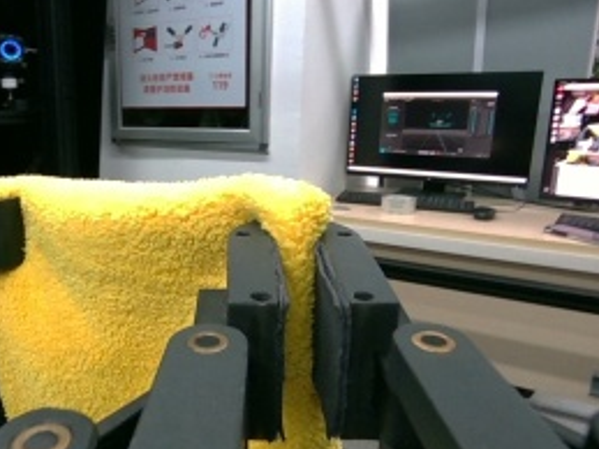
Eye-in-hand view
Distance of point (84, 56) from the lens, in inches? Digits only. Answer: 58.7
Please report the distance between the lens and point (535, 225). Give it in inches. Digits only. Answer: 56.8
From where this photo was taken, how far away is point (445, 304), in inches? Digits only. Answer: 57.0
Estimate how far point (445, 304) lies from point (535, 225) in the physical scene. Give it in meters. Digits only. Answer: 0.322
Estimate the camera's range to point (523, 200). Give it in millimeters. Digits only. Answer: 1783
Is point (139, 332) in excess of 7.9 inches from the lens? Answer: No.
